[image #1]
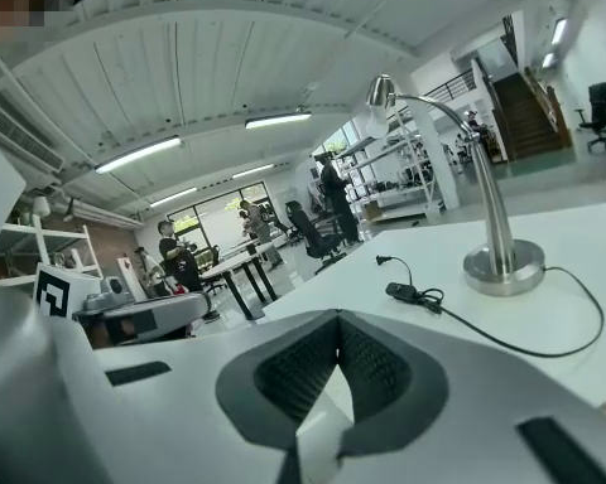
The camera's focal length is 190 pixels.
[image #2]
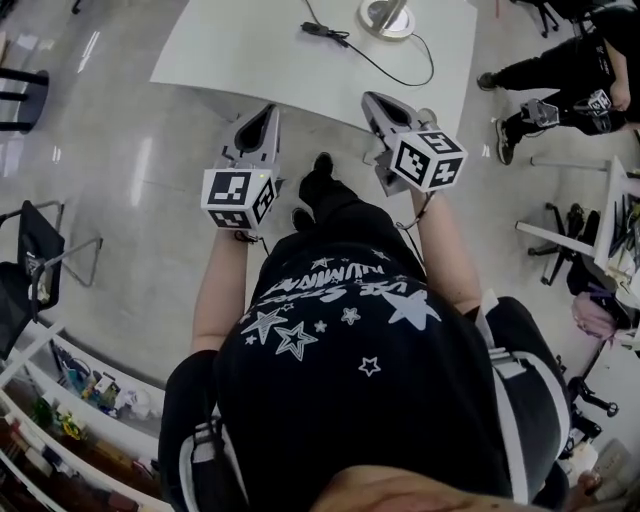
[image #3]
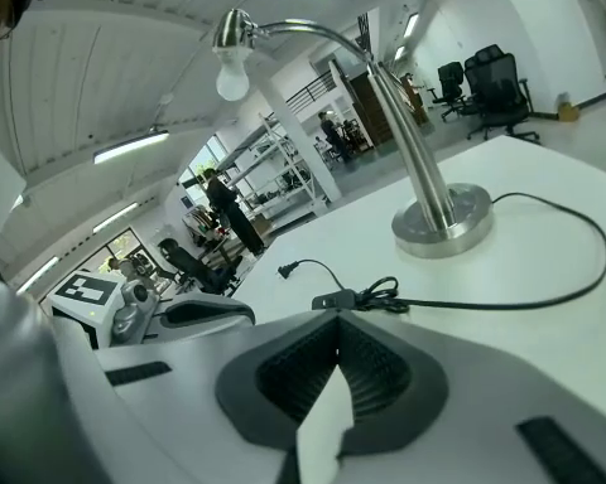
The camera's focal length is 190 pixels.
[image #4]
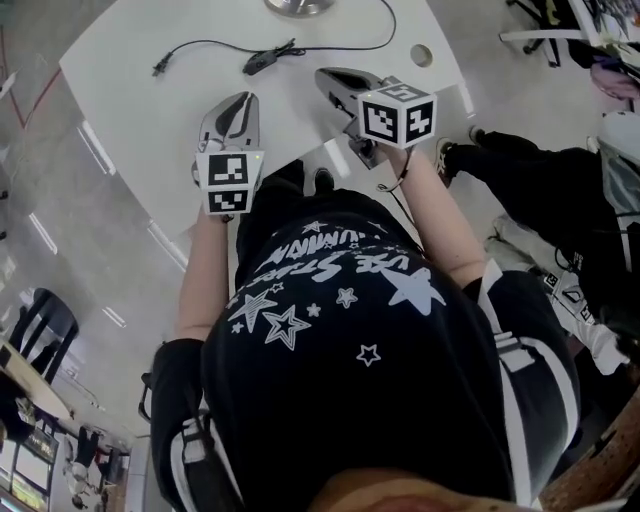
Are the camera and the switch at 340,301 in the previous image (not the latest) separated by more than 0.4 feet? Yes
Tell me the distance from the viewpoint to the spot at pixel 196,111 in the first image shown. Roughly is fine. 7 feet
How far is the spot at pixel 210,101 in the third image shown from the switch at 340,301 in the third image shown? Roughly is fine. 13 feet
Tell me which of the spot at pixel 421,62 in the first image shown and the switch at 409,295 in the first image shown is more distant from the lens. The spot at pixel 421,62 in the first image shown
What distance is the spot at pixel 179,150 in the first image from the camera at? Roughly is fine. 10 feet
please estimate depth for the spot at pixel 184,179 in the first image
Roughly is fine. 13 feet
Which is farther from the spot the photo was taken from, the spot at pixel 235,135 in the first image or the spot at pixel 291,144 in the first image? The spot at pixel 291,144 in the first image
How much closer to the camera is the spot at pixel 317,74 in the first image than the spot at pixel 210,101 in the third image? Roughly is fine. 2 feet
